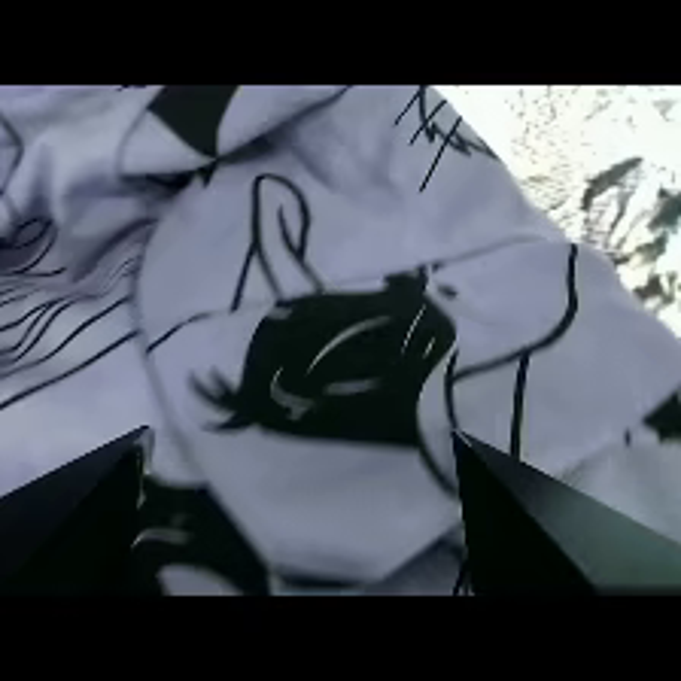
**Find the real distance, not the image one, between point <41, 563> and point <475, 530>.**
Around 8.7 centimeters, point to point.

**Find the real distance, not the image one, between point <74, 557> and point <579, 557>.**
Around 8.3 centimeters, point to point.

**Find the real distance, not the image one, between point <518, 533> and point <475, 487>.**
Around 2.0 centimeters, point to point.

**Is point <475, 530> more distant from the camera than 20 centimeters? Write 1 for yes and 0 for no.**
0

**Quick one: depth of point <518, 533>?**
Its depth is about 12.8 centimeters.

